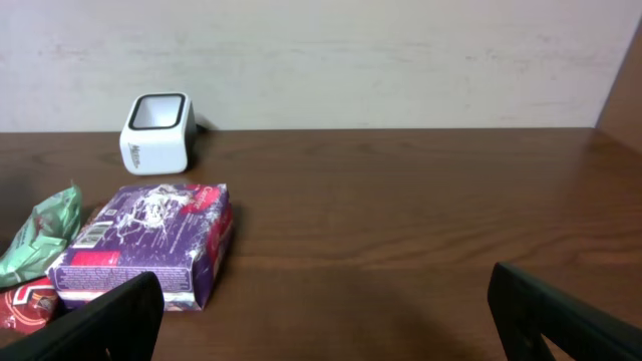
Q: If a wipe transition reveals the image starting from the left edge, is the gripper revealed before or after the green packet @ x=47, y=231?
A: After
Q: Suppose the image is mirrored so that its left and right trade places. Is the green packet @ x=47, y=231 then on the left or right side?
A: Right
